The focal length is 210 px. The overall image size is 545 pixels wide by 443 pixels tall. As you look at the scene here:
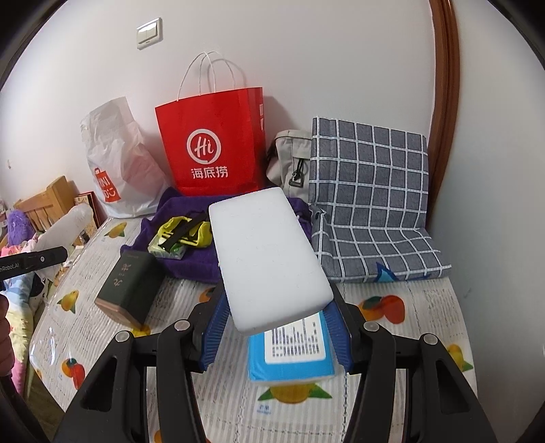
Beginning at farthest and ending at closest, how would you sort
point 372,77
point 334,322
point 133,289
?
point 372,77 > point 133,289 > point 334,322

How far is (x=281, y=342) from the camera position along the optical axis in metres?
0.20

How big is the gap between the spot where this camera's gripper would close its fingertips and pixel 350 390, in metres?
0.20

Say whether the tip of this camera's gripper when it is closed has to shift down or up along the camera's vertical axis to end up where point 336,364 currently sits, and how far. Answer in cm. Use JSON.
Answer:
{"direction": "down", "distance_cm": 13.5}

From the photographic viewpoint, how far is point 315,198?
383mm

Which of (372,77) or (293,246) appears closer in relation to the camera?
(293,246)

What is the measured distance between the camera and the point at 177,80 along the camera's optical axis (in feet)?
1.33

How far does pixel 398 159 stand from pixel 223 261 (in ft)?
1.35

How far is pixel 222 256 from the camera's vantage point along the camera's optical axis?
0.11 m

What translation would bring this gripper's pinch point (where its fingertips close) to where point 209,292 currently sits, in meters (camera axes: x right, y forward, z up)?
(-0.111, 0.189, -0.063)

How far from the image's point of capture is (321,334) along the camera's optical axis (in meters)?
0.21

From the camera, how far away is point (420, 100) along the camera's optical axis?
1.268ft

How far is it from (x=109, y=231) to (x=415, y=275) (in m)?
0.72

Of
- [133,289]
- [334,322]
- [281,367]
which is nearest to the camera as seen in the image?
[334,322]

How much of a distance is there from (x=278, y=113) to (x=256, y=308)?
0.50m

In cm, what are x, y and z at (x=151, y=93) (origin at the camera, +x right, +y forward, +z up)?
(-36.0, 42.1, 39.6)

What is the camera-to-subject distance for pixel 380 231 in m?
0.39

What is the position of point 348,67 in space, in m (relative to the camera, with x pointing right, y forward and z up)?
(0.174, 0.373, 0.399)

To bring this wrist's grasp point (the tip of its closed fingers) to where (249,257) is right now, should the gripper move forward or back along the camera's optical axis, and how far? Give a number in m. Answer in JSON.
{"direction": "back", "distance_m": 0.024}

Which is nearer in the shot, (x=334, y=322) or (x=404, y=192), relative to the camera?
(x=334, y=322)

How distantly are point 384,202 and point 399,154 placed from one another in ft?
0.36

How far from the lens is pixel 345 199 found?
15.07 inches

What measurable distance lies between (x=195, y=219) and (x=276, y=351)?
12.43 inches

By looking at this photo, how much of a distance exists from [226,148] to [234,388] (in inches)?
17.08

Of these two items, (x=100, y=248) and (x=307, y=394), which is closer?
(x=307, y=394)

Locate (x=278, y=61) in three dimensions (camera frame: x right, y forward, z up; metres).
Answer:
(0.004, 0.381, 0.407)

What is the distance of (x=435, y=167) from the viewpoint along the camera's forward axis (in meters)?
0.46
